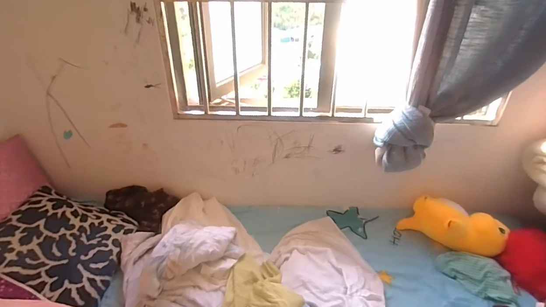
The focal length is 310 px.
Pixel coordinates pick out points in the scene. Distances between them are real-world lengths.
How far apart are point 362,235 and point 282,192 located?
37.7cm

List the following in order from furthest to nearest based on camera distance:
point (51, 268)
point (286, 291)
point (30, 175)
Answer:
point (30, 175), point (51, 268), point (286, 291)

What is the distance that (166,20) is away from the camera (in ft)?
3.54

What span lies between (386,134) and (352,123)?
7.22 inches

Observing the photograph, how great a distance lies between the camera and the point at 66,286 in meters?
1.02

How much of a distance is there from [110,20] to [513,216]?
5.727 ft

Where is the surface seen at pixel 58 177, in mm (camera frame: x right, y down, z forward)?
(-959, 109, 1401)

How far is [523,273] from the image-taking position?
1.05m

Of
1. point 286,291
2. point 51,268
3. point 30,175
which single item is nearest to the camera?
point 286,291

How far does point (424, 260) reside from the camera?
1.16 meters

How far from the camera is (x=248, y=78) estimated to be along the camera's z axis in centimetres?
123.3

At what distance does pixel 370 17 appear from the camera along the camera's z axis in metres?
1.05

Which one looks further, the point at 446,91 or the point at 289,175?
the point at 289,175

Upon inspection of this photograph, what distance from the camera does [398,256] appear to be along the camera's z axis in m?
1.19

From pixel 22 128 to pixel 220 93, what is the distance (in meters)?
0.82

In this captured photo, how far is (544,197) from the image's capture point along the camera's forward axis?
3.817ft

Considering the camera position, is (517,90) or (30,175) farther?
(30,175)

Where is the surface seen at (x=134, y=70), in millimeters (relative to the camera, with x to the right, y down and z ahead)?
(-514, -310, 1167)

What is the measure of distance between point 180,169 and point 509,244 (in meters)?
1.30

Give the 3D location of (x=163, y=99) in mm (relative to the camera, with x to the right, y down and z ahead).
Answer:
(-424, -208, 1218)

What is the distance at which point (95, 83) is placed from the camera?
121.2 centimetres

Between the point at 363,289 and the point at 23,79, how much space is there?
145.2 cm

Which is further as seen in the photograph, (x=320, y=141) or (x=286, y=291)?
(x=320, y=141)
